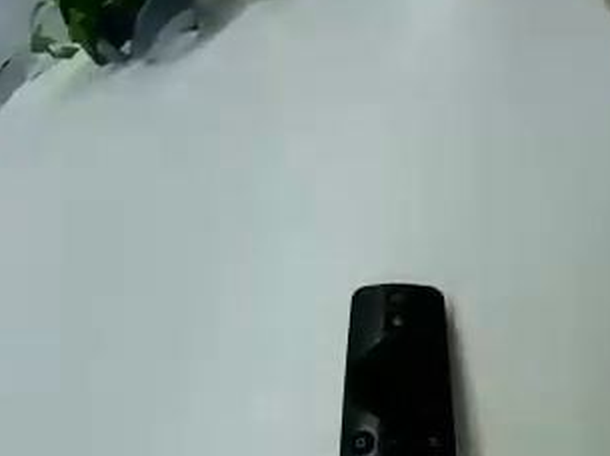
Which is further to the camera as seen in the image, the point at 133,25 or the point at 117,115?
the point at 133,25

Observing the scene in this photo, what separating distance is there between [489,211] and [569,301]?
0.059 m

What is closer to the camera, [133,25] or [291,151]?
[291,151]

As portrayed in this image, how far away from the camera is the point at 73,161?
0.363 metres

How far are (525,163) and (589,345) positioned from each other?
0.106m

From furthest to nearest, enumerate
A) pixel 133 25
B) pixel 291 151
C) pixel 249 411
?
pixel 133 25, pixel 291 151, pixel 249 411

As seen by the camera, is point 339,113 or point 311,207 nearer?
point 311,207

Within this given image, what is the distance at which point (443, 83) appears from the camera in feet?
0.865

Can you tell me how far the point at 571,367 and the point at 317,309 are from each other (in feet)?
0.363

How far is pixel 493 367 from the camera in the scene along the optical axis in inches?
5.68

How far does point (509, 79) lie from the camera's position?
253mm

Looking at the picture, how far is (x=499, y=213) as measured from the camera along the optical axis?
18.7cm

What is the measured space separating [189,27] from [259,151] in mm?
307

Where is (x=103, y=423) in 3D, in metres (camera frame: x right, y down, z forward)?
(-0.110, 0.091, 0.186)

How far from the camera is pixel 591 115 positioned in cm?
21.6

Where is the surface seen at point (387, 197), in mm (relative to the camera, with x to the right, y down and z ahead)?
(41, -16, 212)

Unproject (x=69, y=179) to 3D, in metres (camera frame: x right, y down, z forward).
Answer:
(-0.218, -0.056, 0.345)

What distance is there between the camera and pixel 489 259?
174 millimetres

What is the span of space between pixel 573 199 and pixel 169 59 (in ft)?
1.365

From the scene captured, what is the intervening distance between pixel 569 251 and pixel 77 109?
0.515 metres

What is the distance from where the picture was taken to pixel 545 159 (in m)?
0.201

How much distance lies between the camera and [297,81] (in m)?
0.310

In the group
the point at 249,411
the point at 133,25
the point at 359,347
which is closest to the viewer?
the point at 359,347
